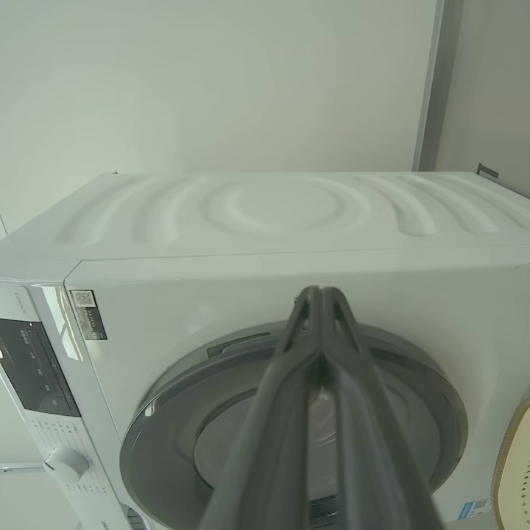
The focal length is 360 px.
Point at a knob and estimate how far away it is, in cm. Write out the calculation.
Pixel: (65, 464)
Endpoints: (50, 453), (81, 476)
Apparent size = sqrt((81 - 50)^2 + (476 - 453)^2) = 39 px
Real size ≈ 5.1 cm
Depth = focal length * real size / apparent size = 360 * 5.1 / 39 = 47.1 cm
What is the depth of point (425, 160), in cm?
99.1
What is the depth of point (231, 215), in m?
0.519
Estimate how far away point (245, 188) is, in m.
0.636
